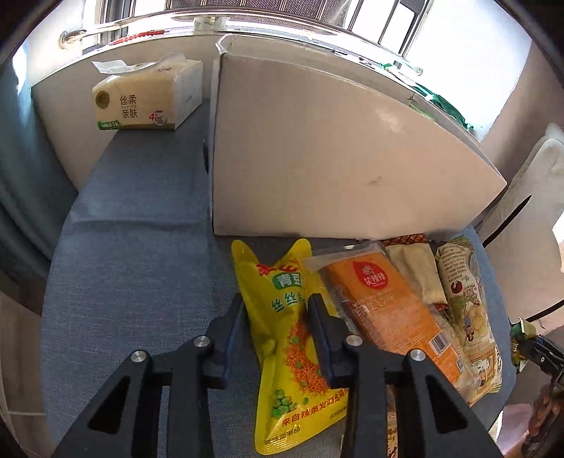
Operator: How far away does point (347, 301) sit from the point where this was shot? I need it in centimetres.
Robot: 12.9
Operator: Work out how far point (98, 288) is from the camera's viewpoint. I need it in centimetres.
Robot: 10.8
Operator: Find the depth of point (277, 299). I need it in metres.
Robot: 0.109
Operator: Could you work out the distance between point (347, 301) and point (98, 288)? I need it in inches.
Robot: 6.6
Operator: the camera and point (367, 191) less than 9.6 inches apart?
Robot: Yes
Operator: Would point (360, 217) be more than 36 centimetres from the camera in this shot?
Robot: No
